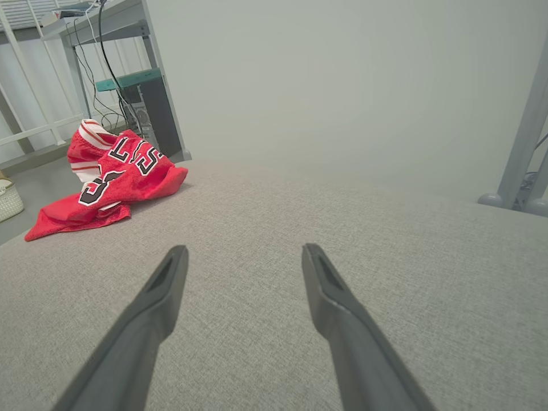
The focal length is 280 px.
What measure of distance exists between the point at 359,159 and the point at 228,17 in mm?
493

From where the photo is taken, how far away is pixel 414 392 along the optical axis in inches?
2.34

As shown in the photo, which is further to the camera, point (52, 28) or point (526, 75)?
point (52, 28)

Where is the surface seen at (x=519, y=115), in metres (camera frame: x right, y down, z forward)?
(0.426, -0.158, 0.527)

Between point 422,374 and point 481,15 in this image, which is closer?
point 422,374

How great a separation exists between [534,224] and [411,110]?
374 mm

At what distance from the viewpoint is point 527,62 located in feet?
1.592

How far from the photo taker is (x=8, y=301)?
270 mm

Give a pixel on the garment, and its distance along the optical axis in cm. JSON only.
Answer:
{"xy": [103, 182], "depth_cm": 36.3}

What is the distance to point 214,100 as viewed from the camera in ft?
2.878

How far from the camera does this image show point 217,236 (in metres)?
0.310

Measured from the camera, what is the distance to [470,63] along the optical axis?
52.5 cm

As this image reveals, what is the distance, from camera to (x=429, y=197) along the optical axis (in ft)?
1.232

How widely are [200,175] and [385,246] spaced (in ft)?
1.068

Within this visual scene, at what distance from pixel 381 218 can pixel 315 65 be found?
0.482m

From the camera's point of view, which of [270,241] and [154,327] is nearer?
[154,327]

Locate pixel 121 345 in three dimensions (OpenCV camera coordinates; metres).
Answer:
(-0.035, 0.033, 0.062)

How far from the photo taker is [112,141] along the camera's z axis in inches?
16.92
